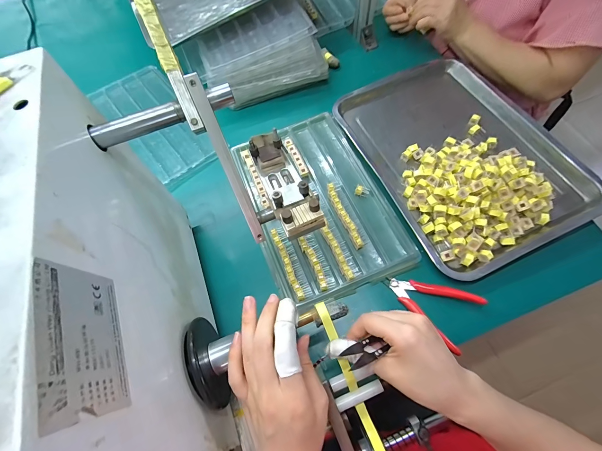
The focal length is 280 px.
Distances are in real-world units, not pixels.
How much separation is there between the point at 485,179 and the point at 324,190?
9.18 inches

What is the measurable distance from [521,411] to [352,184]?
0.344m

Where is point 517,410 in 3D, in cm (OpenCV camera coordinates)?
(21.0, 17.9, 27.2)

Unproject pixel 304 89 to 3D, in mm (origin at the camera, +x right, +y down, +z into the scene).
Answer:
(7, -282, 579)

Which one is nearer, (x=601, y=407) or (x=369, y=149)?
(x=369, y=149)

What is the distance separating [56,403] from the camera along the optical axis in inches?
4.79

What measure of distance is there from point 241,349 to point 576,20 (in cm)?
63.1

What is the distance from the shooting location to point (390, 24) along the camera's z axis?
57.8 cm

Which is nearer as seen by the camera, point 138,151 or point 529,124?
point 529,124

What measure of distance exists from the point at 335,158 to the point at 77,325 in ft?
1.411

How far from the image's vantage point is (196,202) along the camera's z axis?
497 millimetres

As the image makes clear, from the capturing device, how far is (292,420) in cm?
22.7

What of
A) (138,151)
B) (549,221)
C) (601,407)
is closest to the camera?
(549,221)

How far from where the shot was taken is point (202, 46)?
0.531m

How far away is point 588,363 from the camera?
123.8 cm

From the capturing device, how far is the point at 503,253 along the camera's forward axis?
1.342 ft

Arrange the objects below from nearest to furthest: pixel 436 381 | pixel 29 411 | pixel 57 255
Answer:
pixel 29 411 < pixel 57 255 < pixel 436 381

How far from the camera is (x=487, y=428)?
25.5cm

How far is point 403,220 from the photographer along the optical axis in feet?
1.409

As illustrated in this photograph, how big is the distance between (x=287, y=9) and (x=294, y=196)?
44.9cm

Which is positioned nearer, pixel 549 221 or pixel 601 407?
pixel 549 221

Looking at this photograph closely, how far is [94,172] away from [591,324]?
177.5 centimetres

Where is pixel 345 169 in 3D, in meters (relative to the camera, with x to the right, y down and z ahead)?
(0.077, -0.097, 0.487)
